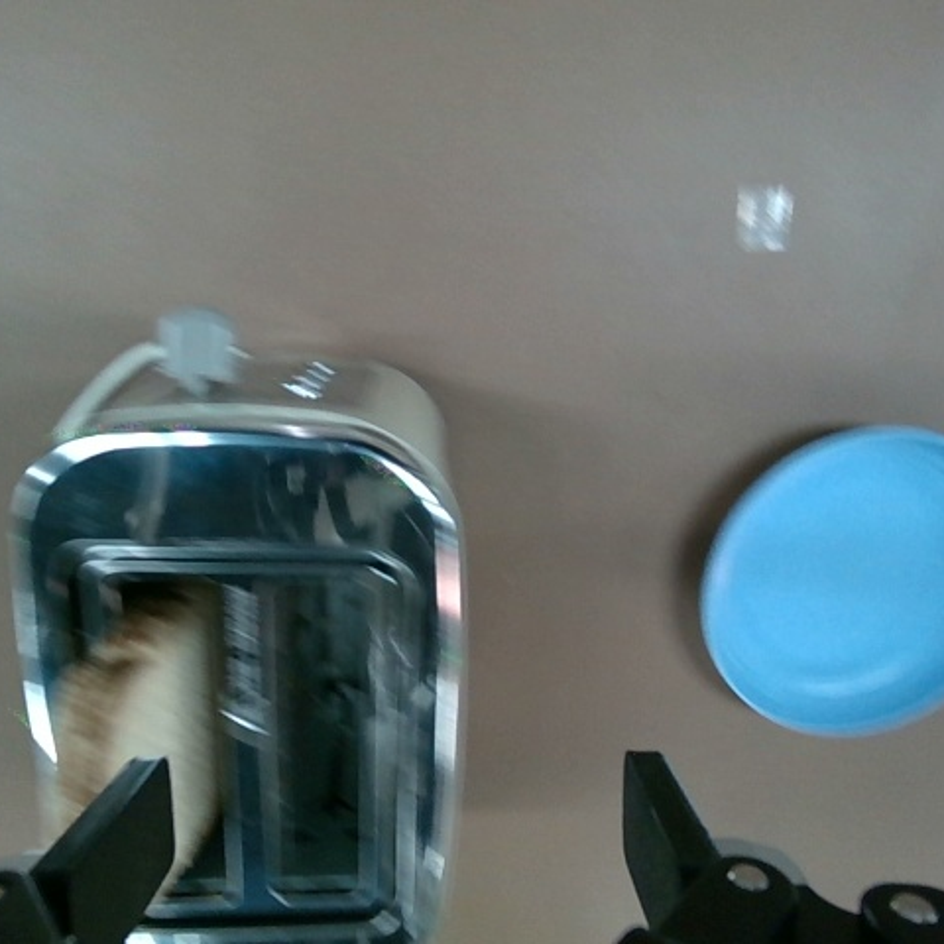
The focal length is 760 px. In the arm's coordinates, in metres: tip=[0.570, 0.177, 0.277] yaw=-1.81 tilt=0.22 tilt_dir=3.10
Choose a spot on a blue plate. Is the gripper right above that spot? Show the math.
Blue plate: at (866, 579)
Where the gripper would land: (406, 571)
Gap right in the picture: about 0.282 m
Gap up in the picture: about -0.097 m
Picture right, in the arm's axes = (cos(yaw), sin(yaw)) = (cos(-1.81), sin(-1.81)) = (-0.237, -0.972)
Picture up, in the arm's axes = (-sin(yaw), cos(yaw)) = (0.972, -0.237)
Move = gap right * picture right + gap up * picture up = 0.282 * (-0.237, -0.972) + (-0.097) * (0.972, -0.237) = (-0.161, -0.251) m
Goal = tip + move = (0.570, 0.177) + (-0.161, -0.251) = (0.409, -0.074) m
Length of the move = sqrt((-0.161)^2 + (-0.251)^2) = 0.298 m
Lined up (within 0.02 m)? 0.298 >= 0.02, so no
